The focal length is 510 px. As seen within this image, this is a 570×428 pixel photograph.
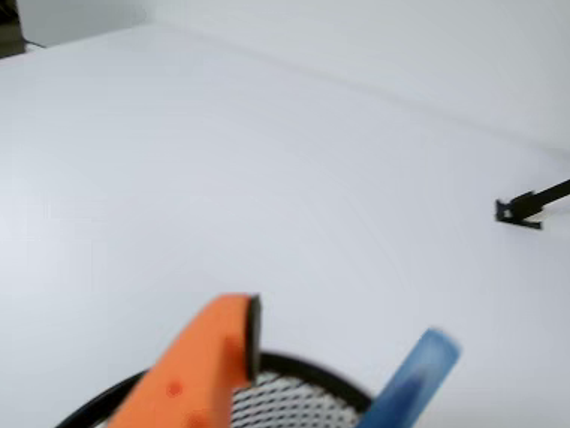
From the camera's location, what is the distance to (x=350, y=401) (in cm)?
12.0

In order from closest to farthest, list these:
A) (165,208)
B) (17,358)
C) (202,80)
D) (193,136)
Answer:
1. (17,358)
2. (165,208)
3. (193,136)
4. (202,80)

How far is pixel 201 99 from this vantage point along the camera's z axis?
45.9 cm

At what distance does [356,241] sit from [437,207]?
0.076m

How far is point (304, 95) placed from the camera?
48.6 centimetres

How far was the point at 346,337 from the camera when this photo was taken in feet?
0.848

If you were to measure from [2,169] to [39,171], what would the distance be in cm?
2.3

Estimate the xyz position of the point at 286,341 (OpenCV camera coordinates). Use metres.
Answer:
(0.001, 0.062, 0.254)

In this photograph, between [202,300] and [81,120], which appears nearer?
[202,300]

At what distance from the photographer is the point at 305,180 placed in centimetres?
36.9

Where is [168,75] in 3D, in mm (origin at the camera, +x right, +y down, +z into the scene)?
(-114, -135, 497)

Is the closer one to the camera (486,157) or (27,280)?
(27,280)

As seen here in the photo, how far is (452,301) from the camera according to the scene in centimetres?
28.4

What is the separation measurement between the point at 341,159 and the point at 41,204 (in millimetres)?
211

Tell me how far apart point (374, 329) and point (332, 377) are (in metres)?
0.147

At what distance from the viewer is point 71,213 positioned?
319 mm

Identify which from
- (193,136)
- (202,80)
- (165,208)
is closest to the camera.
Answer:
(165,208)

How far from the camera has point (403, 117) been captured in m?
0.462

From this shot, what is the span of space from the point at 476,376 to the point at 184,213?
19.3 cm

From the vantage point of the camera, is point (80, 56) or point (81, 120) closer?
point (81, 120)

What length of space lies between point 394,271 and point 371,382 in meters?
0.078

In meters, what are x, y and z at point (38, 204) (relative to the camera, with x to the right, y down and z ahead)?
(-0.151, -0.007, 0.324)

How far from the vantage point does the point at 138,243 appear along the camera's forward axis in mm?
302
